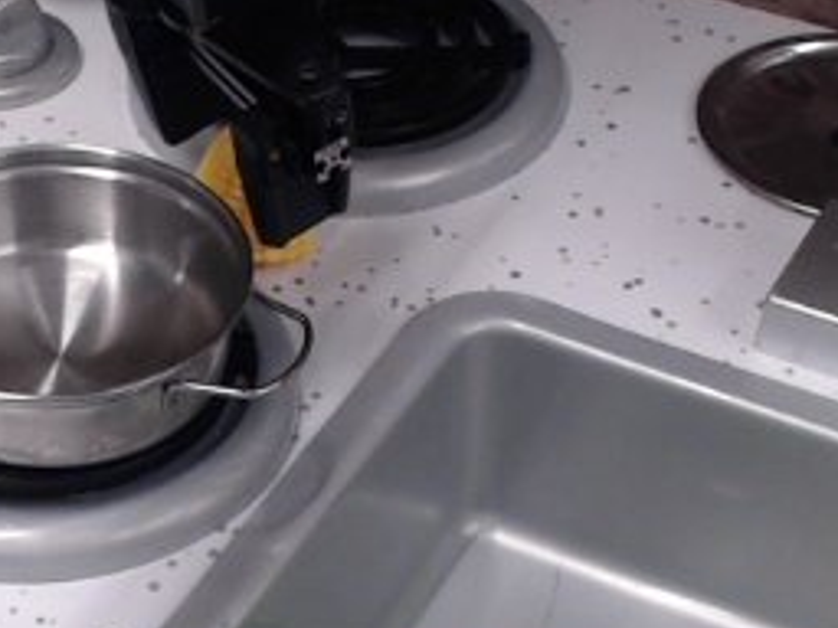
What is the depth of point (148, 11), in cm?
53.2
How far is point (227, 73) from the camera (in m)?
0.509
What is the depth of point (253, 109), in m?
0.501
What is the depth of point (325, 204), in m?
0.533
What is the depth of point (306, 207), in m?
0.529
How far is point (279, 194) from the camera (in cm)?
50.6
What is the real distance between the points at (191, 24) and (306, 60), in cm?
3.2
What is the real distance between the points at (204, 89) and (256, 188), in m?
0.069
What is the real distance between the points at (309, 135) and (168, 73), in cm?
7.9
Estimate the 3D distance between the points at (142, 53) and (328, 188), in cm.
6.4
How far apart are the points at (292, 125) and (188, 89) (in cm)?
7.7
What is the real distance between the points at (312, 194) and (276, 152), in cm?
3.5
